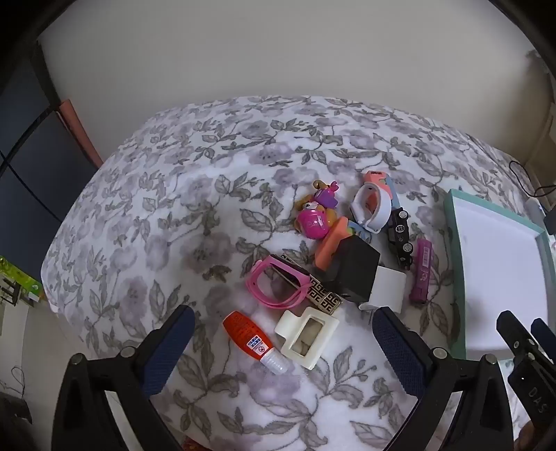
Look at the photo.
Is it the case that the spot at 417,190 lies farther from the camera than the black charger cube at 353,269?
yes
distance from camera to the spot at 196,259 in m?
about 0.253 meters
What's the camera's distance to the cream hair clip at 306,335 in m?
about 0.174 meters
What depth does the camera see the bedspread at 173,207 at in m?
about 0.304 meters
Measure how far the orange glue bottle at 252,340 and the purple tube at 420,270 are from each other. Give it in m.
about 0.191 meters
how far the white plug at 386,289 from the black toy car at 401,236
Give it in m.
about 0.064 meters
How far away does the purple tube at 420,270 sit from the point where this was shot in m?
about 0.200 meters
